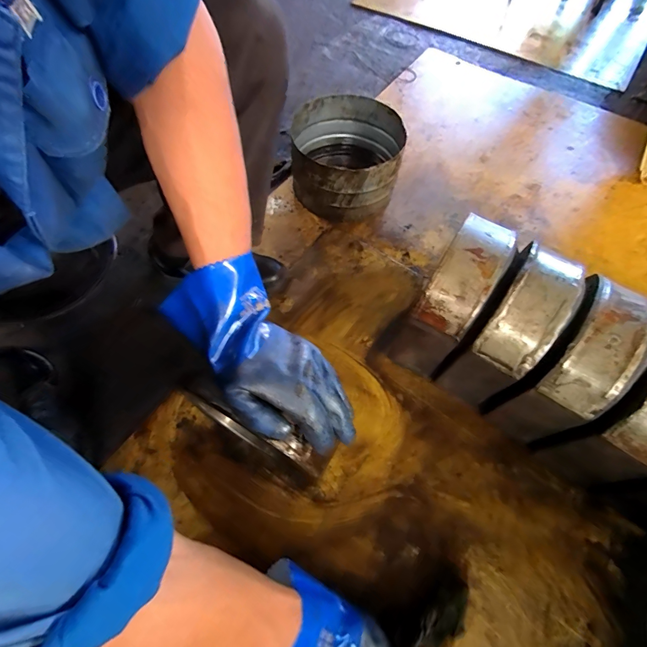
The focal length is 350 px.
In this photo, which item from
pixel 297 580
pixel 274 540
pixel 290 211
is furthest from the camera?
pixel 290 211

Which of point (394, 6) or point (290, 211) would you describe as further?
point (394, 6)

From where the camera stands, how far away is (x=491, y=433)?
24.44 inches

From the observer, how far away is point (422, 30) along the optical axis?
1.31m

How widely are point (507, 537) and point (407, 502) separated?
0.16 m

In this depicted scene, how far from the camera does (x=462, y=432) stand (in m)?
0.62

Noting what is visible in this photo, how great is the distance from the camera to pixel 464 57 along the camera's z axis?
1.25m

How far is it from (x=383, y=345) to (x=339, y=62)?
3.556 ft

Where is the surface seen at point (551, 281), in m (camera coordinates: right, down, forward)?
(0.312, -0.057, 0.481)

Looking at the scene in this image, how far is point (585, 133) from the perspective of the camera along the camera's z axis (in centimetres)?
104.1

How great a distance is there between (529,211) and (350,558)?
0.87 meters

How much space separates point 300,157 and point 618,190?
840mm

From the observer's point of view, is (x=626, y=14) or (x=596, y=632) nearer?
(x=596, y=632)

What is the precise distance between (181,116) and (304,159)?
515 millimetres

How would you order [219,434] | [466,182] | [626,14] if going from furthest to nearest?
1. [626,14]
2. [466,182]
3. [219,434]

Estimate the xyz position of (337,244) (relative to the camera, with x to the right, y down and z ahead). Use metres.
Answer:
(0.032, -0.180, 0.805)

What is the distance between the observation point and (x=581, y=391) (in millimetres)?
453

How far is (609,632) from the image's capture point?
1.611ft

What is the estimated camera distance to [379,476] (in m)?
0.58

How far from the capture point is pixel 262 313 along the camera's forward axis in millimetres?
378

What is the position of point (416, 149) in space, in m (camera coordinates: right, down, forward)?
(0.262, -0.491, 0.992)

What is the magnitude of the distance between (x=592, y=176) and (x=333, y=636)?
3.859 feet

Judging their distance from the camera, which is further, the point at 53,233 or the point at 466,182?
the point at 466,182
